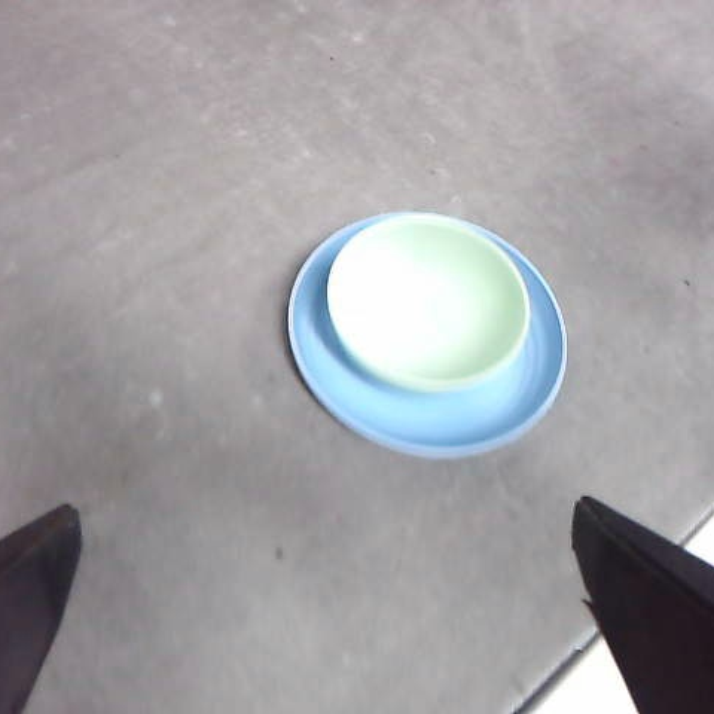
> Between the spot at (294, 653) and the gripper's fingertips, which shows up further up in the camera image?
The gripper's fingertips.
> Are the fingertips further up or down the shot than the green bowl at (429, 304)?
Down.
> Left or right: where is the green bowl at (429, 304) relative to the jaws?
Right.
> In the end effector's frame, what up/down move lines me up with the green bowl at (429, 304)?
Down by 7.0 centimetres.
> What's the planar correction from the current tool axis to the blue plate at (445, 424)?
Right by 7.8 centimetres and down by 13.4 centimetres.
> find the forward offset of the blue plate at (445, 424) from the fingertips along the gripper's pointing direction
31.2 centimetres.
